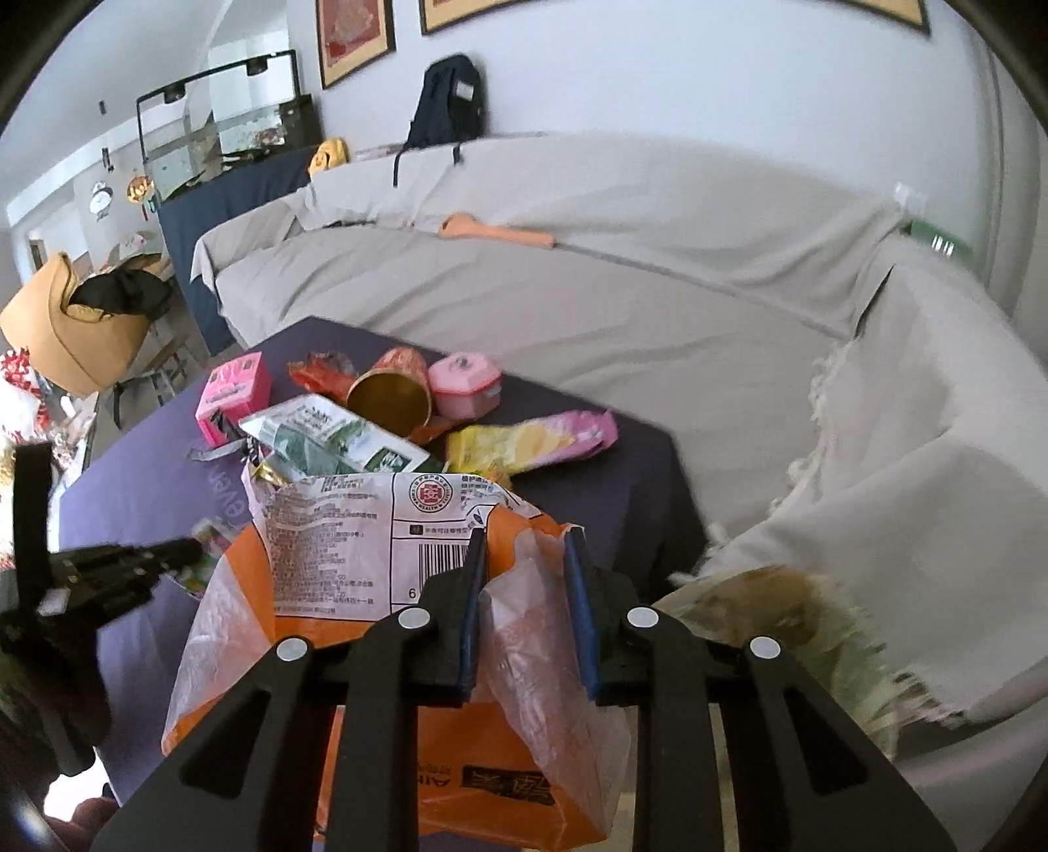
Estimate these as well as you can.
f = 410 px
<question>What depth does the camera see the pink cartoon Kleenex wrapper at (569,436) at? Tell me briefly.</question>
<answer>Around 12.3 inches.</answer>
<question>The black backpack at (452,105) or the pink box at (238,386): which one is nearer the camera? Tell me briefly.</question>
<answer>The nearer one is the pink box.</answer>
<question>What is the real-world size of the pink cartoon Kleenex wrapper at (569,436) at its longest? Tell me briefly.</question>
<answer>I'd put the pink cartoon Kleenex wrapper at (569,436) at 5.2 inches.</answer>
